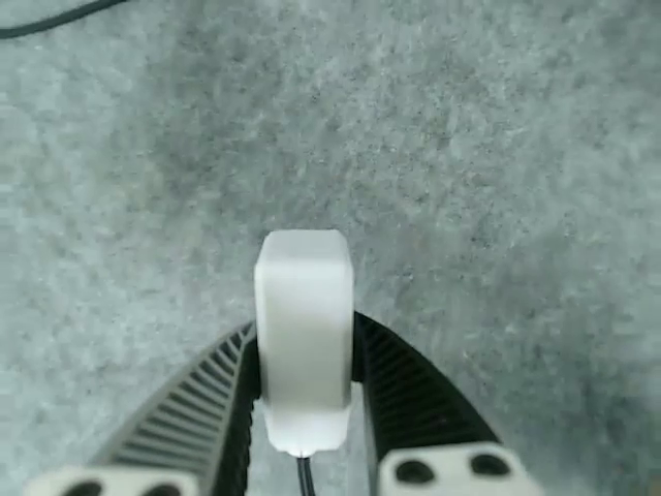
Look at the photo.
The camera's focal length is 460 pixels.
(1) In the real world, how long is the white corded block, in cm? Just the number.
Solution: 6
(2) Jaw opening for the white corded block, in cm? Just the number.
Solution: 2
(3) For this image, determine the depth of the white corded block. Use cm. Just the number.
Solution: 11
